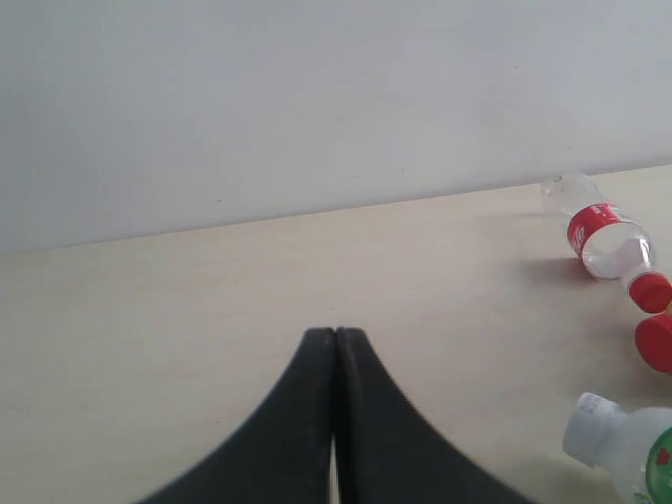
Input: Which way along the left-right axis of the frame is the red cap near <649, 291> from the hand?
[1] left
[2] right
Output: 2
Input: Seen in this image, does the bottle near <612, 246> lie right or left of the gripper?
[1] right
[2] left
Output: 1
